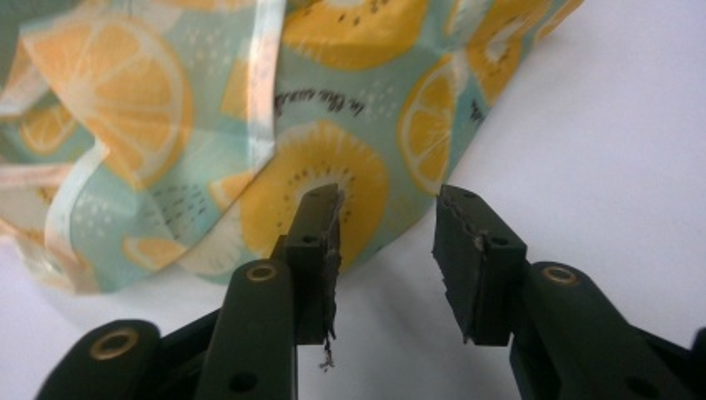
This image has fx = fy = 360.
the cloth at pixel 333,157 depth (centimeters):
10.7
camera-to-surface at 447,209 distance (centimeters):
9.2
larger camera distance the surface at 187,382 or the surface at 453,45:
surface at 453,45
